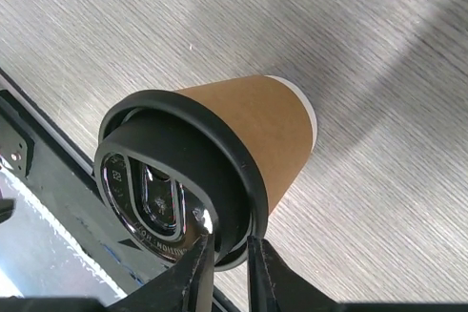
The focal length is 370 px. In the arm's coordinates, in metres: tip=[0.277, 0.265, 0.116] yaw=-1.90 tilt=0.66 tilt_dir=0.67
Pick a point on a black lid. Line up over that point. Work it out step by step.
Black lid: at (171, 191)
Going straight down, the gripper lands at: (231, 244)
Offset right in the image ~ -0.029 m
Offset up in the image ~ 0.017 m
Image right, in the arm's axes = (cos(yaw), sin(yaw)) = (cos(-1.90), sin(-1.90)) = (-0.323, -0.946)
Image up, in the arm's axes = (-sin(yaw), cos(yaw)) = (0.946, -0.323)
Move = offset right * image right + offset up * image up = -0.029 * (-0.323, -0.946) + 0.017 * (0.946, -0.323) = (0.025, 0.022) m
Target = tip + move = (0.277, 0.265) + (0.025, 0.022) = (0.302, 0.287) m
Length of the move = sqrt(0.025**2 + 0.022**2) = 0.033 m
Already lined up (within 0.02 m)? 0.033 >= 0.02, so no
